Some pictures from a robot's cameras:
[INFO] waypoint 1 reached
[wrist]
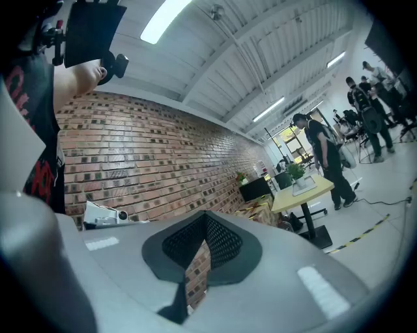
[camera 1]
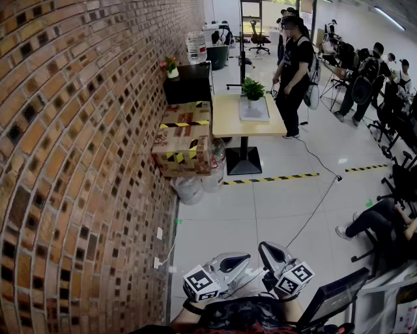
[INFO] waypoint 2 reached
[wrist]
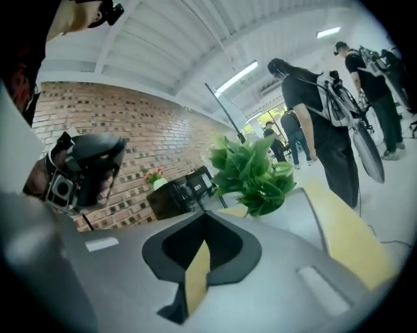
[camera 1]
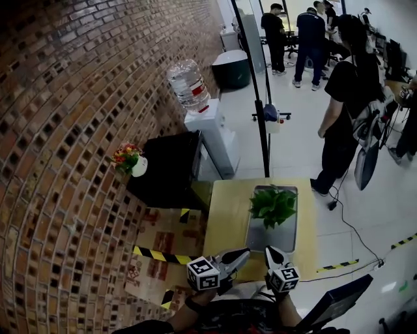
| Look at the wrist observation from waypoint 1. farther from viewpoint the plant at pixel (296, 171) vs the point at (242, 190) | point at (242, 190) |
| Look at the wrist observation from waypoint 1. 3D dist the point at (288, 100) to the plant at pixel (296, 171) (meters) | 3.8 |
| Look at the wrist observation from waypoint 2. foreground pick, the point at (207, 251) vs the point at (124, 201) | point at (207, 251) |
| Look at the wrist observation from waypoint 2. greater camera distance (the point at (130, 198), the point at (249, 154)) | point at (130, 198) |
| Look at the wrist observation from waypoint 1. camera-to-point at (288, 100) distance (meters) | 2.7 |
